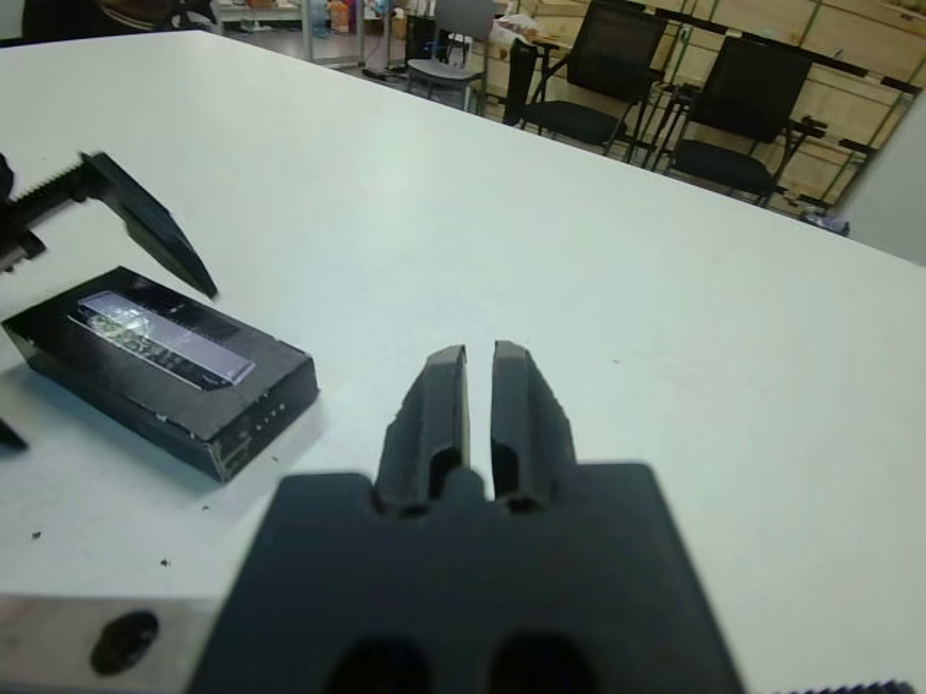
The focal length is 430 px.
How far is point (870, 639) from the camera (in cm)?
15.5
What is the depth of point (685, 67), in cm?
195.2
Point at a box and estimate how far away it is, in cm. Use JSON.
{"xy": [197, 382], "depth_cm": 16.3}
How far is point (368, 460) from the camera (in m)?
0.176
